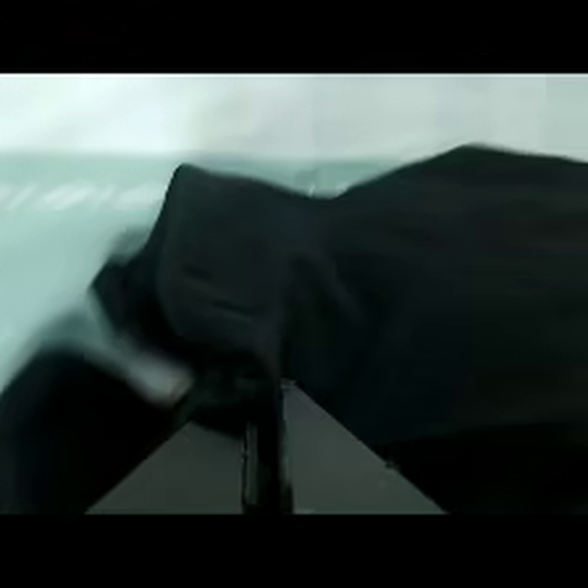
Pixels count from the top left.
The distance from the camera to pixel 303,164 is 322 millimeters.
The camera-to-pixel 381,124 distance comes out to 336 millimeters.
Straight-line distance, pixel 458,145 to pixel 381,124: 51 millimeters.
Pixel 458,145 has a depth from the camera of 356 millimeters.
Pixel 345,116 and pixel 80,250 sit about 150 millimeters from each other.
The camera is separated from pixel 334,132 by 326 millimeters.
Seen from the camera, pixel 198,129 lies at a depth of 299 millimeters.
